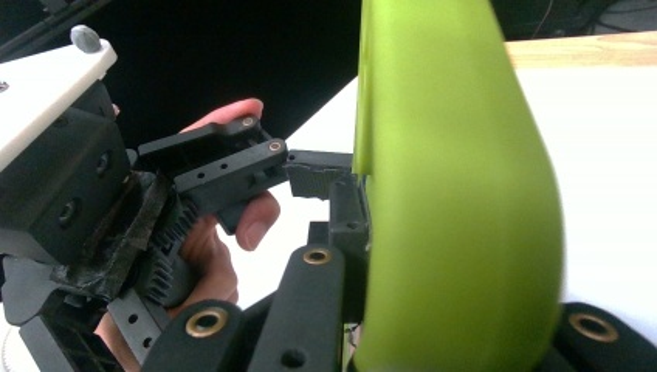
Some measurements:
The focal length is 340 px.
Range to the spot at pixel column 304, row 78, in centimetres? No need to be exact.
Close to 121 centimetres.
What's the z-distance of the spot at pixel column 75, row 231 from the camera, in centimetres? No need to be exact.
Approximately 11 centimetres.
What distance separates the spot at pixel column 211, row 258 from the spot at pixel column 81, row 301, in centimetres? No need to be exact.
6 centimetres or so.
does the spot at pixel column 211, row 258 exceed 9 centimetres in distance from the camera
Yes.
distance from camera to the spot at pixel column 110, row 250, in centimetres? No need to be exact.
11 centimetres or so.
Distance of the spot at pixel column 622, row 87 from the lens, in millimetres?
I'd say 298 millimetres.
